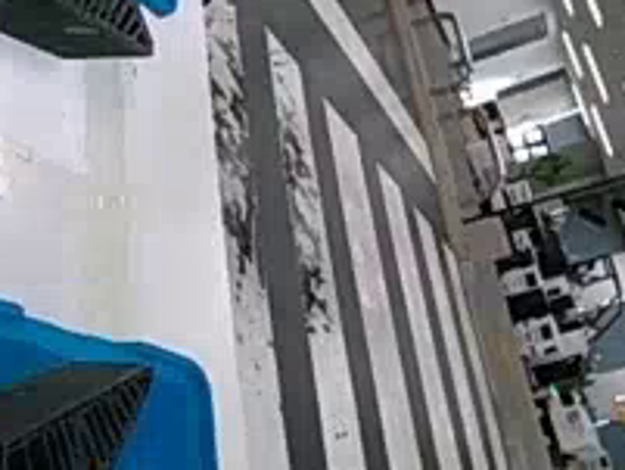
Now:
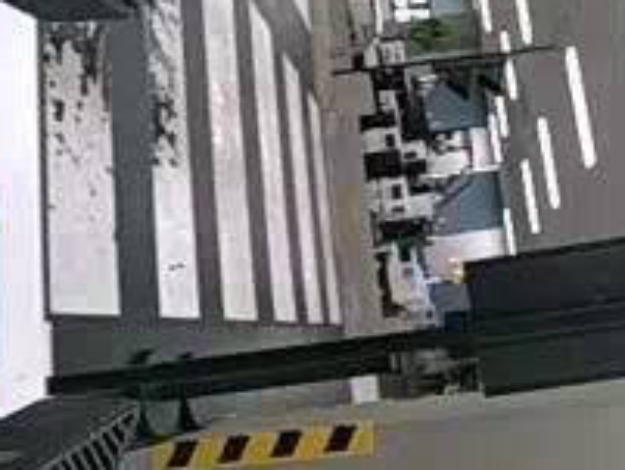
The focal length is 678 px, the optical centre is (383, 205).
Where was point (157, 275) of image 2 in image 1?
[323, 446]
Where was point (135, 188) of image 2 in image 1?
[294, 358]
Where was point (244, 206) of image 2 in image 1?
[397, 365]
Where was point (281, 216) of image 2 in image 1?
[434, 371]
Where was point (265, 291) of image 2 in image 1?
[430, 452]
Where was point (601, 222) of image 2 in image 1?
out of view
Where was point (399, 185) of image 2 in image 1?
[547, 324]
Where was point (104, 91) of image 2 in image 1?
[259, 268]
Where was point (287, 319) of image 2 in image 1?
out of view
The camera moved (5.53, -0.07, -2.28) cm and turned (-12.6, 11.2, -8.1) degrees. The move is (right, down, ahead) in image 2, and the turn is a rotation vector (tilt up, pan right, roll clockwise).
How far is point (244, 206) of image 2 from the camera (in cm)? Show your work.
Match in image 1: (397, 365)
Lens distortion: small
Without the rotation = (397, 365) rotated by (12.6, -11.2, 8.1) degrees = (252, 205)
Parallax in x = 252 − 244 = 8 px, too small to triangulate
Depth by eye ≈ 385.5 cm
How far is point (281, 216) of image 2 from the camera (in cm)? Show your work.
Match in image 1: (434, 371)
Lens distortion: small
Without the rotation = (434, 371) rotated by (12.6, -11.2, 8.1) degrees = (288, 215)
Parallax in x = 288 − 281 = 7 px, too small to triangulate
Depth by eye ≈ 472.4 cm
